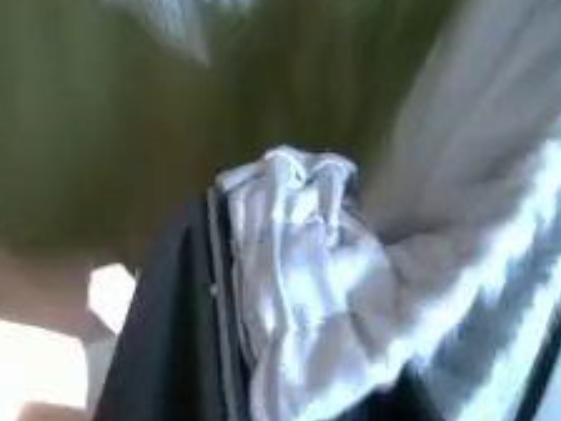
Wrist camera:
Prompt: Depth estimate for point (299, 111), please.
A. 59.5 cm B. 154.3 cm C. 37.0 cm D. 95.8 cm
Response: A

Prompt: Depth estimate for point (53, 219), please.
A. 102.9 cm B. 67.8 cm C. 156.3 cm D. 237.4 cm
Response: B

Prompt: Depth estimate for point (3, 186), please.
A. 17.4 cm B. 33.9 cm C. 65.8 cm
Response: C

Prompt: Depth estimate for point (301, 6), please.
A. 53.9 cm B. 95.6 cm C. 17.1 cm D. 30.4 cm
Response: A

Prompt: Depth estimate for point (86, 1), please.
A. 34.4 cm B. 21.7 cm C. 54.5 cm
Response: C

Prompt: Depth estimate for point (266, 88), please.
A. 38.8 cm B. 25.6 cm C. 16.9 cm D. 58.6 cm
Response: D

